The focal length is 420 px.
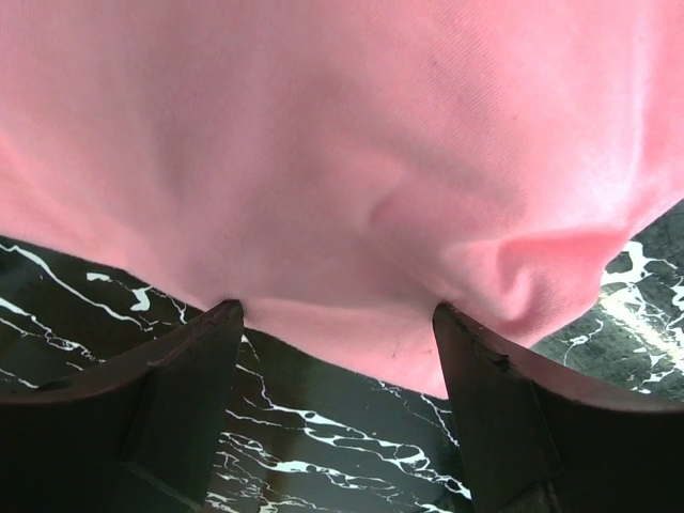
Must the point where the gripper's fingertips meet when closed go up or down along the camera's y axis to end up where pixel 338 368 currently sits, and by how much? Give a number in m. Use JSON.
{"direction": "down", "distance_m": 0.032}

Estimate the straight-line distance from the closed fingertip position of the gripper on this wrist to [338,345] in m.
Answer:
0.02

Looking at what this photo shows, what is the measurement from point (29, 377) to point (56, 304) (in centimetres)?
7.9

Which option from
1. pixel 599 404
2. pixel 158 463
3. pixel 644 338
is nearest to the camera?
pixel 599 404

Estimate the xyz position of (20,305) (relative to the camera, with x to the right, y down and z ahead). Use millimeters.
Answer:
(-157, 22, 200)

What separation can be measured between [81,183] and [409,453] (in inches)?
8.39

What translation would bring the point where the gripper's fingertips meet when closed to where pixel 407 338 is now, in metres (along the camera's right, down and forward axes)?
(0.027, 0.011, 0.011)

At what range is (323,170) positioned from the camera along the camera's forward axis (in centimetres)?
11.7

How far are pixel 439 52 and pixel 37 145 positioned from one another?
4.74 inches

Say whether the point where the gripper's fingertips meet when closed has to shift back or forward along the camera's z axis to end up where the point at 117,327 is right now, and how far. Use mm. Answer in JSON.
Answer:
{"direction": "forward", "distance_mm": 52}

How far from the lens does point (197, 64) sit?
0.346 feet

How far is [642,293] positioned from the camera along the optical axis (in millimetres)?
153

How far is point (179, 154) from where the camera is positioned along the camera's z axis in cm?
12.2

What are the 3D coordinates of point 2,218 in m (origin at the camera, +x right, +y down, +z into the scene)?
(-0.121, -0.015, 0.146)

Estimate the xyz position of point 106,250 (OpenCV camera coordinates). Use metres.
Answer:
(-0.088, -0.004, 0.153)

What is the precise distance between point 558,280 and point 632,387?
10.1 cm

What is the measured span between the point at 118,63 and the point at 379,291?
10.2 centimetres

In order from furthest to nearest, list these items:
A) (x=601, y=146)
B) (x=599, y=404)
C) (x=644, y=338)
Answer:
1. (x=644, y=338)
2. (x=601, y=146)
3. (x=599, y=404)

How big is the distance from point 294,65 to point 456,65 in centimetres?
3.9

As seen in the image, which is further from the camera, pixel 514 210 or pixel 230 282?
pixel 230 282

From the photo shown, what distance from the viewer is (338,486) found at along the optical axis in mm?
277

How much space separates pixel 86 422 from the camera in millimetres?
59

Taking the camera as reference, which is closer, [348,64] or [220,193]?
[348,64]

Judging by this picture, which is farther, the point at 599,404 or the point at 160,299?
the point at 160,299

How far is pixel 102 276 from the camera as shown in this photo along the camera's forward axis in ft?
0.59

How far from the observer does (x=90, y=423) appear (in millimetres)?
60

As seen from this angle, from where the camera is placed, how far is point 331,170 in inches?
4.60
